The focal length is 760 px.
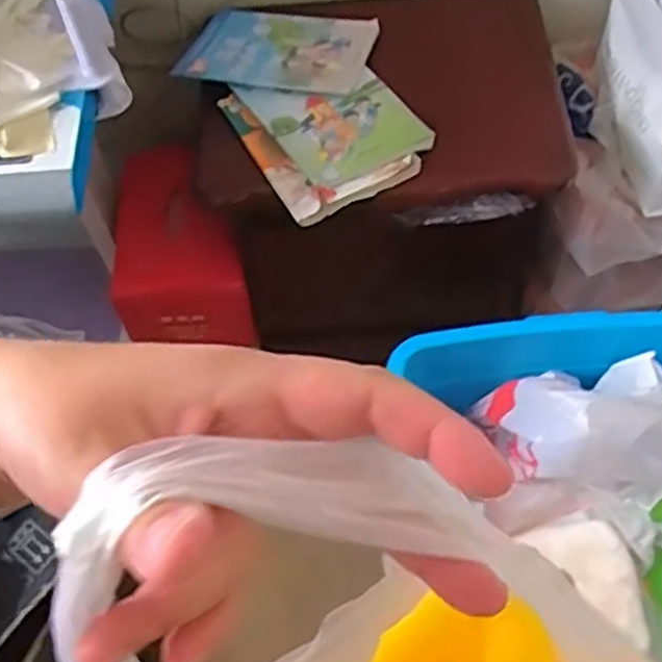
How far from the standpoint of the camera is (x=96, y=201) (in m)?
1.501

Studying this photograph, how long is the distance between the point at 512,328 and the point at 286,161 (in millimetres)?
378

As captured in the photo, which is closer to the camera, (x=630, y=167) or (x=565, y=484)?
(x=565, y=484)

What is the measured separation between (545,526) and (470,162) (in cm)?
48.4

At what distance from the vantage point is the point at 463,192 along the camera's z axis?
40.34 inches

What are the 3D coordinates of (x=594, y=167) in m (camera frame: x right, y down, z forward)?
(0.404, -0.250, 1.181)

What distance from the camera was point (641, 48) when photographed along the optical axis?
109.3cm

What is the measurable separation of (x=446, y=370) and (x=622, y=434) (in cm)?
29.7

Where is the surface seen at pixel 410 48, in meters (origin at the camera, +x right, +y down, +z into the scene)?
(0.115, -0.407, 1.116)

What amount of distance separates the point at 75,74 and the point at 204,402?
29.55 inches

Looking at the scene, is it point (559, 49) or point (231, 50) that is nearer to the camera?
point (231, 50)

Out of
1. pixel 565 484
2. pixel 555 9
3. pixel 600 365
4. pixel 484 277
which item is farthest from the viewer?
pixel 484 277

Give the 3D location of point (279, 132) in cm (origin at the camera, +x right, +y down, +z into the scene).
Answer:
(-6.9, -26.6, 103.0)

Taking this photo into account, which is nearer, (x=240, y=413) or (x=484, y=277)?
(x=240, y=413)

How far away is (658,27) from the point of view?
105.8 centimetres

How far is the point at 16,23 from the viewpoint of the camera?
0.883m

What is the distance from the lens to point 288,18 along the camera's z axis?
1.175 m

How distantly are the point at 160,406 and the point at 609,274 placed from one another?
1177mm

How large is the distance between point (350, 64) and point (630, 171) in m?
0.442

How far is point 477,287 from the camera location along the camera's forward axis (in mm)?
1388

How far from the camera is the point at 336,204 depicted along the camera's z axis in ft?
3.228

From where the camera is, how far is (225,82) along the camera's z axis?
109.2cm

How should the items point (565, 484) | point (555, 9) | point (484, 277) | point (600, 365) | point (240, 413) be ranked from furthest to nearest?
point (484, 277) → point (555, 9) → point (600, 365) → point (565, 484) → point (240, 413)
